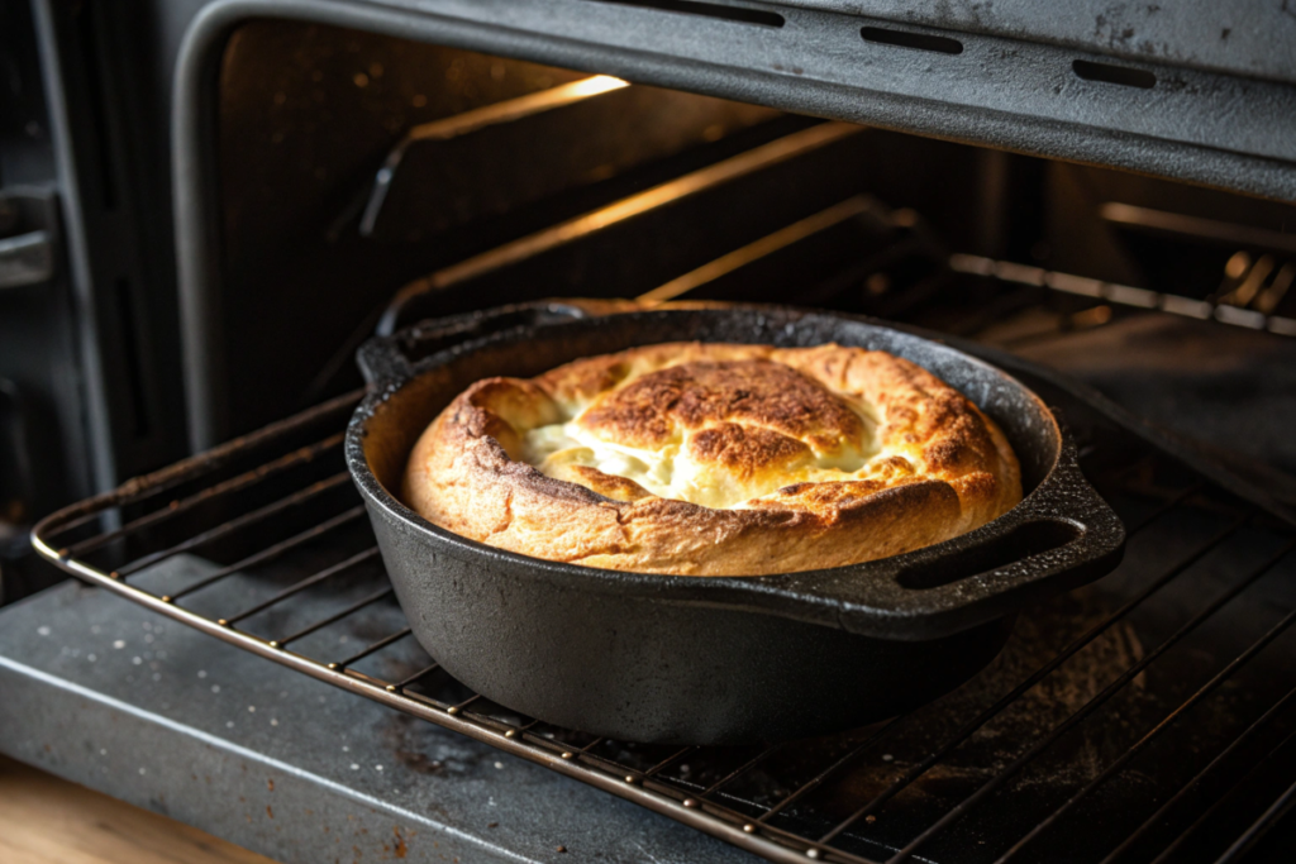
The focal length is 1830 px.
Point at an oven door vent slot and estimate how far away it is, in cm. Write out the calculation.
Position in the image: (911, 41)
Endpoints: (859, 33), (962, 48)
Apparent span = sqrt((962 - 859)**2 + (48 - 33)**2) = 104 px
Actual span ~ 4.1 cm
Distance from the camera = focal length * actual span / apparent span = 1830 * 4.1 / 104 = 72.1 cm
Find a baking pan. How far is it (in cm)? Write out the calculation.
Position in the image: (709, 621)
Endpoints: (372, 518), (1097, 576)
Apparent span = sqrt((1097 - 372)**2 + (576 - 518)**2) = 727 px
Actual span ~ 26.1 cm
Distance from the camera = focal length * actual span / apparent span = 1830 * 26.1 / 727 = 65.7 cm
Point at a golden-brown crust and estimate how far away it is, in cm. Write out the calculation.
Position in the image: (735, 447)
Endpoints: (409, 463), (1010, 457)
Apparent span = sqrt((1010 - 409)**2 + (463 - 457)**2) = 601 px
Actual span ~ 23.6 cm
Distance from the camera = focal length * actual span / apparent span = 1830 * 23.6 / 601 = 71.9 cm
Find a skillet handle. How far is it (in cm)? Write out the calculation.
Position in the image: (1010, 557)
Endpoints: (875, 630), (1109, 505)
Apparent span = sqrt((1109 - 875)**2 + (630 - 505)**2) = 265 px
Actual span ~ 9.0 cm
Distance from the camera = focal length * actual span / apparent span = 1830 * 9.0 / 265 = 62.2 cm
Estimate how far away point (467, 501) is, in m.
0.700
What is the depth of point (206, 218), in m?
0.856
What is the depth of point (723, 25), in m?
0.687
